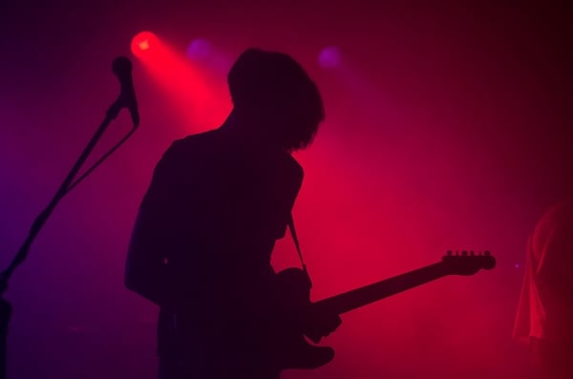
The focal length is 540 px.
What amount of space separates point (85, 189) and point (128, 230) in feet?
2.31

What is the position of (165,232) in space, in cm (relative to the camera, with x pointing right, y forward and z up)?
(-31, 138, -11)

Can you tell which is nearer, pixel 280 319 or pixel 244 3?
pixel 280 319

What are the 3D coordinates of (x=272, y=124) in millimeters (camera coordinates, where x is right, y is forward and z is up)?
(-41, 1594, 191)

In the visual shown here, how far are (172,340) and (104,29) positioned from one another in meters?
5.82

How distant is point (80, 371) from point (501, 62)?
225 inches

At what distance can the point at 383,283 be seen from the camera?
7.06ft

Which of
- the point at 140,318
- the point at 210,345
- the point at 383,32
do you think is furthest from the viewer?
the point at 383,32

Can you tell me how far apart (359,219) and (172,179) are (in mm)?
5390

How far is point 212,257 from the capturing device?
138 centimetres

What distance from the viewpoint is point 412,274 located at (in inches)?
89.3

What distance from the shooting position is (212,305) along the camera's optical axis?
1344mm

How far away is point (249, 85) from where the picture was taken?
159 cm

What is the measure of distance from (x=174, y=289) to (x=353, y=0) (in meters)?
5.87

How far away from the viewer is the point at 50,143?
6367mm

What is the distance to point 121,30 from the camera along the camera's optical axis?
20.8 ft

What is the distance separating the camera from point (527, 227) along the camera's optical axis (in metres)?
6.41

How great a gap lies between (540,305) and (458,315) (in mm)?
2862

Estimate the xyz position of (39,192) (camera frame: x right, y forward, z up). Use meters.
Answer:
(-2.84, 6.24, -0.03)

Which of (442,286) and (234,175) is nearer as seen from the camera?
(234,175)

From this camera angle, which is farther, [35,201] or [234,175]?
[35,201]

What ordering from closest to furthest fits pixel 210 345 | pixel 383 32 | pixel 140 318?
pixel 210 345 < pixel 140 318 < pixel 383 32

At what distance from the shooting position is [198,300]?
4.40 ft
